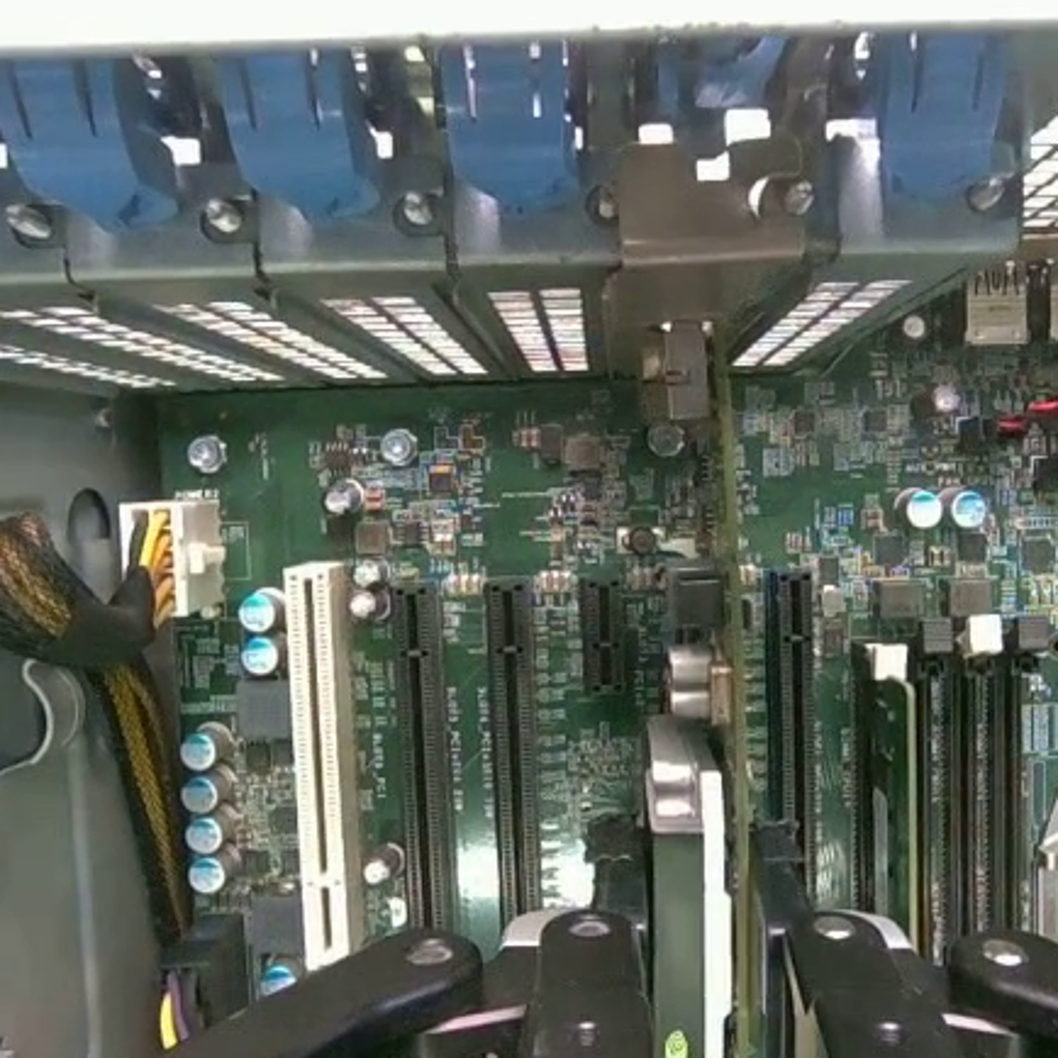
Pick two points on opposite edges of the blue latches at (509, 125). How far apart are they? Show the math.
Physical span ≈ 1.1 cm
Edge pixels: (450, 132), (568, 119)
Apparent span = √((568 − 450)² + (132 − 119)²) = 119 px
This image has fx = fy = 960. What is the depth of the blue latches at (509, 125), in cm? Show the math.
Depth = focal length × physical span / apparent span = 960 × 1.1 / 119 = 8.9 cm
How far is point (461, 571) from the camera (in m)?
0.21
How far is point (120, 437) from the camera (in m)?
0.20
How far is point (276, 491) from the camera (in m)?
0.21
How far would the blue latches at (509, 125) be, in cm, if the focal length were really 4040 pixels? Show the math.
Depth = focal length × physical span / apparent span = 4040 × 1.1 / 119 = 37.3 cm
